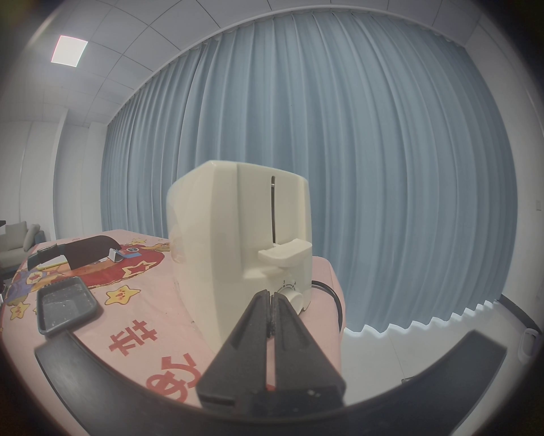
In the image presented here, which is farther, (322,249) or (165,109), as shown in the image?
(165,109)

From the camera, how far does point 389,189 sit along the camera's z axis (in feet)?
2.279

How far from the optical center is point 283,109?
0.789 metres

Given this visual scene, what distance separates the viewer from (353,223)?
78.0cm

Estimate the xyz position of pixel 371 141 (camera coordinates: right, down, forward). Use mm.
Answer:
(572, -442, 690)

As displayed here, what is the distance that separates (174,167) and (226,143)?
21.75 inches

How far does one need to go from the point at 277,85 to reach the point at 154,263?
3.743 feet

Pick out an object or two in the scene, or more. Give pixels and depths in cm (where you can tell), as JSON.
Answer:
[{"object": "dial", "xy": [291, 295], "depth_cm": 12.0}, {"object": "cord", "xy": [327, 290]}]

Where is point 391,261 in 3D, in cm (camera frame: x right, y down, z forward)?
(72.4, 26.7, 72.4)

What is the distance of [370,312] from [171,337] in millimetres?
1162

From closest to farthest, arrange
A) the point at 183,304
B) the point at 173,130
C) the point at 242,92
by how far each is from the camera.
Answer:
the point at 183,304, the point at 242,92, the point at 173,130

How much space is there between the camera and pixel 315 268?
0.282 metres

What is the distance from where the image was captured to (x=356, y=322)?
813mm

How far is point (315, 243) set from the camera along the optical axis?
84.1cm

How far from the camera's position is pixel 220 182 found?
0.089 meters

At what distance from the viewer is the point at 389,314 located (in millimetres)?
729

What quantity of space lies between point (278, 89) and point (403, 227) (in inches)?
45.69

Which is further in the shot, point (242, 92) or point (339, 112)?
point (242, 92)
